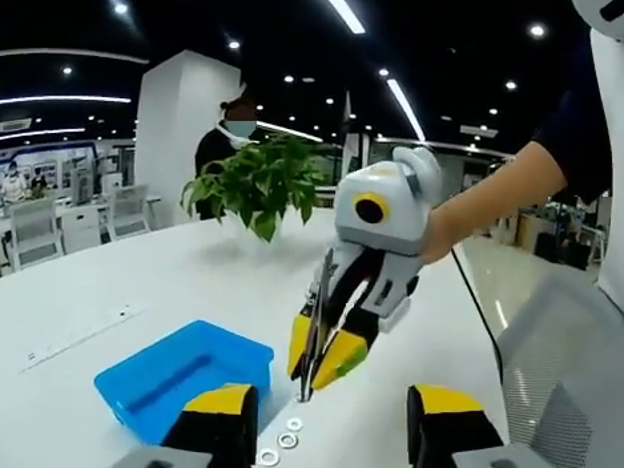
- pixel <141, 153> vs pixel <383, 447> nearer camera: pixel <383, 447>
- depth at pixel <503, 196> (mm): 257
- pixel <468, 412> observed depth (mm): 69
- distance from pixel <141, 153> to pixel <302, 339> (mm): 3815
